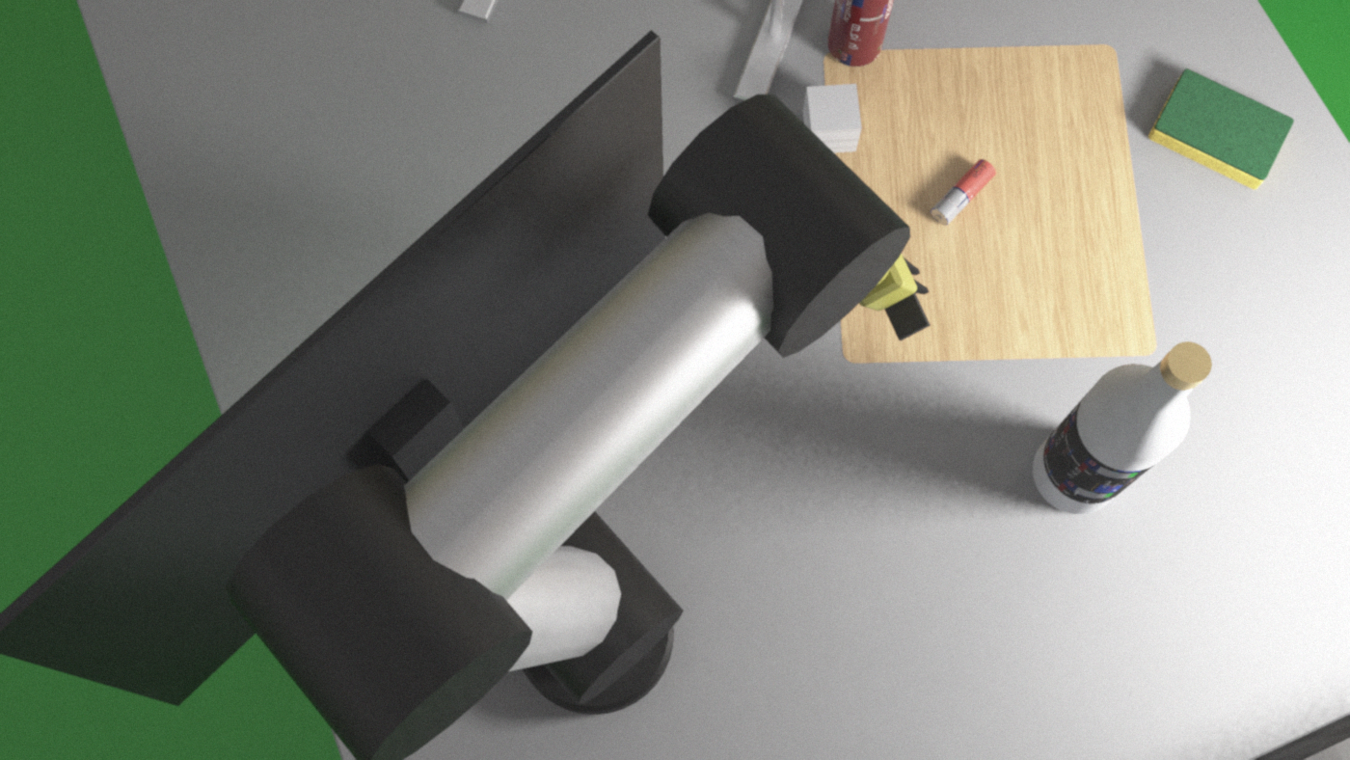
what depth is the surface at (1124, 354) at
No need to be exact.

It's roughly 1.3 metres from the lens.

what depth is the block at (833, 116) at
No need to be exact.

It's roughly 1.3 metres from the lens.

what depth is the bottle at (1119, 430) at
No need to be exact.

It's roughly 1.1 metres from the lens.

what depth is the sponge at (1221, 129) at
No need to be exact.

It's roughly 1.4 metres from the lens.

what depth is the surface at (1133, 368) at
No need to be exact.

It's roughly 1.1 metres from the lens.

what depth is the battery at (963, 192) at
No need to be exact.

It's roughly 1.3 metres from the lens.

